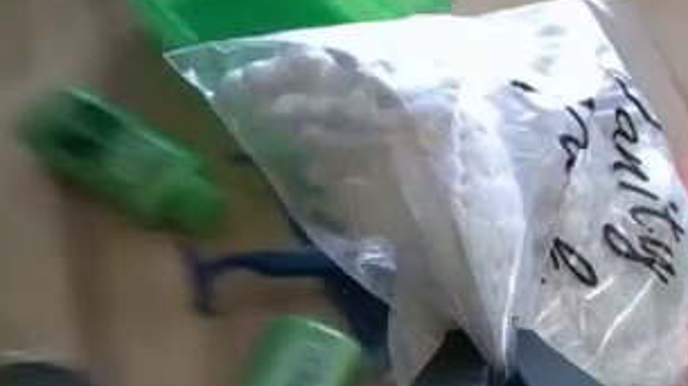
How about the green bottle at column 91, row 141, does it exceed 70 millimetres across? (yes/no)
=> No.
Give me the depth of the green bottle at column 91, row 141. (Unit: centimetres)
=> 30.9 centimetres.
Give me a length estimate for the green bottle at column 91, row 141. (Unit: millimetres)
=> 99 millimetres.
